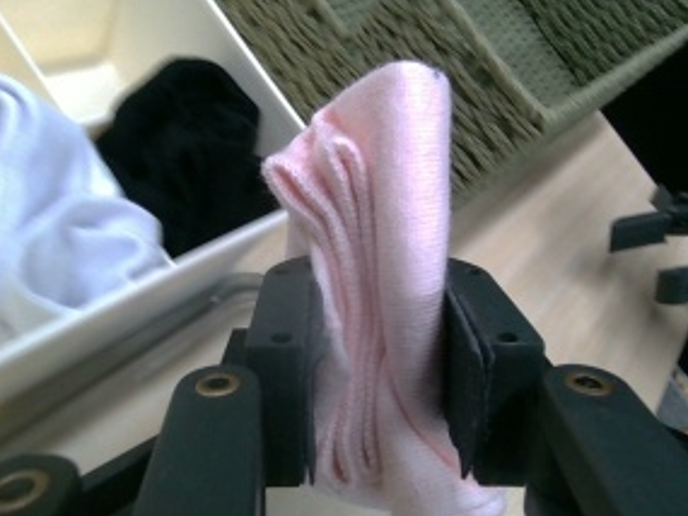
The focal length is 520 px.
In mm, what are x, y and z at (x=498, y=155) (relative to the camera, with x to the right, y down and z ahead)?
(62, -41, 213)

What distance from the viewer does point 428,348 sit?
0.266 ft

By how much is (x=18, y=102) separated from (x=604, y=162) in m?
0.490

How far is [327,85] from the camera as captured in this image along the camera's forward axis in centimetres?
25.3

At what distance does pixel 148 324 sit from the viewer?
0.199 meters

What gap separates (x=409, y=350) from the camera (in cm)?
8.1

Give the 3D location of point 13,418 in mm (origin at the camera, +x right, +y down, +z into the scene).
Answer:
(-108, 52, 164)

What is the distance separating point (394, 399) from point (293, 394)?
2.2 cm

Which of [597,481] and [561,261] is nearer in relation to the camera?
[597,481]

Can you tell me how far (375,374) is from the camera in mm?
86

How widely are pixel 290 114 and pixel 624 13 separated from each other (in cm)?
43.5

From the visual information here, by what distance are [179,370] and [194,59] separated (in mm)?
117

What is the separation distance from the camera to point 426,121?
2.98 inches

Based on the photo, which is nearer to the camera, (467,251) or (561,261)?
(467,251)

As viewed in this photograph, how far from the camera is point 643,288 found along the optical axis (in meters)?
0.436

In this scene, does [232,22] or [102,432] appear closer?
[102,432]

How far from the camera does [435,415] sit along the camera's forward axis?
0.086 metres
